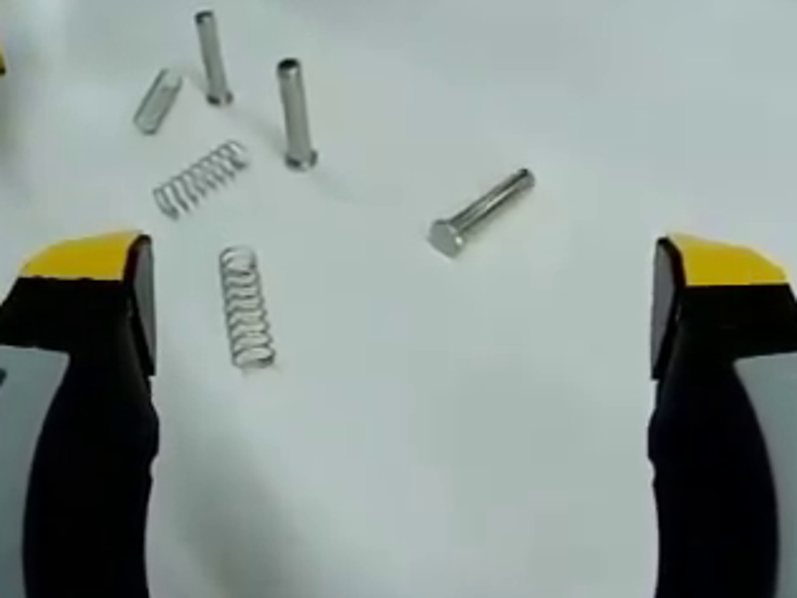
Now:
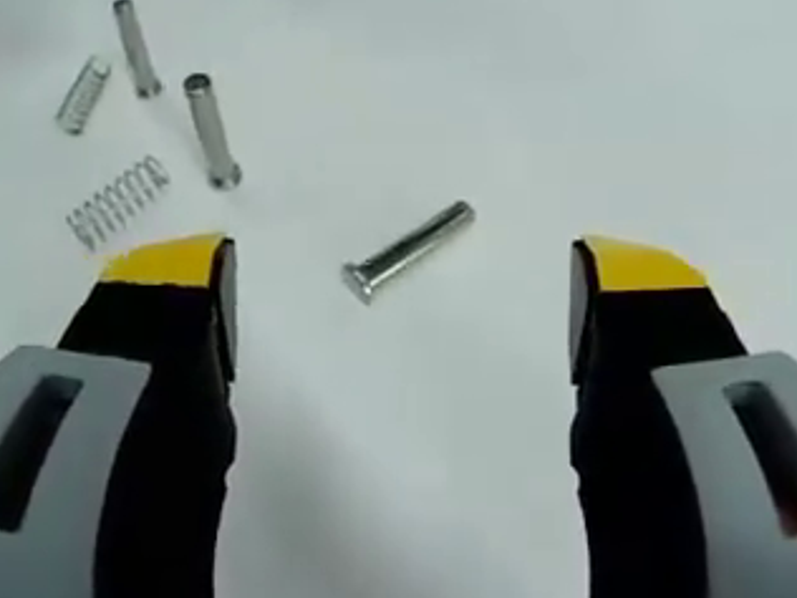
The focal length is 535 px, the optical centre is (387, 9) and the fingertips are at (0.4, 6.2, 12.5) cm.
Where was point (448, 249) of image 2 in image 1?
[515, 209]
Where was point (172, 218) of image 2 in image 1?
[251, 193]
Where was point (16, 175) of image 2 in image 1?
[94, 165]
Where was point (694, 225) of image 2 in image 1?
[737, 202]
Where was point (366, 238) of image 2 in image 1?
[442, 203]
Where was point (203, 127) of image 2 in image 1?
[289, 107]
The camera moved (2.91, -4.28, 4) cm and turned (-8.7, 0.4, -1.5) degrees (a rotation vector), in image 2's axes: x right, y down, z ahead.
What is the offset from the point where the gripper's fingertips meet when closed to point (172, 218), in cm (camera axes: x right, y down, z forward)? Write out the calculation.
Match in image 1: (251, 193)
Lens distortion: too large to triangulate
Estimated depth ~ 20.8 cm
Right of the camera ~ -9.4 cm
Down from the camera ~ 9.2 cm
Offset = (right, down, depth) - fingertips = (-9.4, 9.2, 20.8) - (0.4, 6.2, 12.5) = (-9.8, 3.0, 8.3) cm
Between the fingers? no
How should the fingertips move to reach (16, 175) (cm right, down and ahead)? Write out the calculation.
Match in image 1: (94, 165)
Lens distortion: too large to triangulate
Estimated depth ~ 21.7 cm
Right of the camera ~ -19.1 cm
Down from the camera ~ 8.6 cm
Offset = (right, down, depth) - fingertips = (-19.1, 8.6, 21.7) - (0.4, 6.2, 12.5) = (-19.5, 2.4, 9.2) cm
Between the fingers? no
